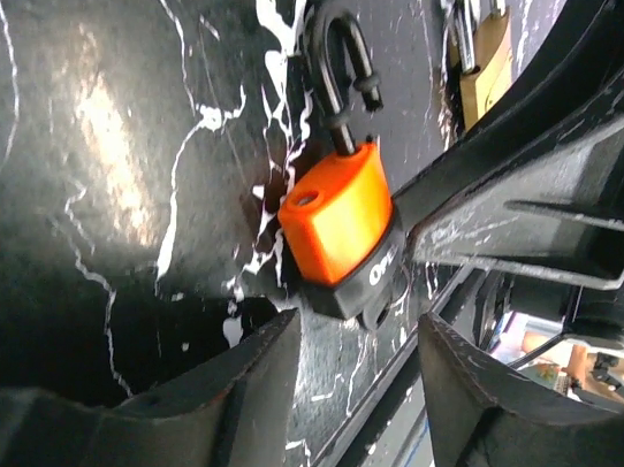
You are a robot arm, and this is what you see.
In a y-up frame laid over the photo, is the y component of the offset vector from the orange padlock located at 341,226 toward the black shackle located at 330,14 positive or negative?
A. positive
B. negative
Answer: A
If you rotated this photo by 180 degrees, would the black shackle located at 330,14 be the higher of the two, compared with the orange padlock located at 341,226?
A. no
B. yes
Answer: A
